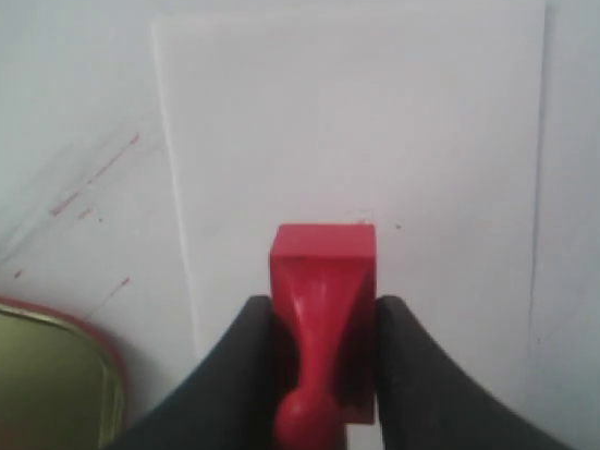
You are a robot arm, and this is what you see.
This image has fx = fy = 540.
What's the depth to the white paper at (351, 128)?
=> 0.154 metres.
Which one is more in the foreground, the gold oval tin lid at (35, 401) or the spot at pixel (304, 449)?
=> The spot at pixel (304, 449).
Can you estimate how far the spot at pixel (463, 305) is from the gold oval tin lid at (35, 401)?
=> 0.148 metres.
Next: the red stamp at (323, 303) or the spot at pixel (256, 58), which is closer to the camera?
=> The red stamp at (323, 303).
distance from camera to the spot at pixel (463, 305)?
=> 0.162 metres.
Does the spot at pixel (540, 123) appear closer to the camera than the spot at pixel (549, 424) in this picture?
=> Yes.
Determine the distance from the white paper at (351, 128) to the red stamp at (323, 303).
=> 0.071 metres.
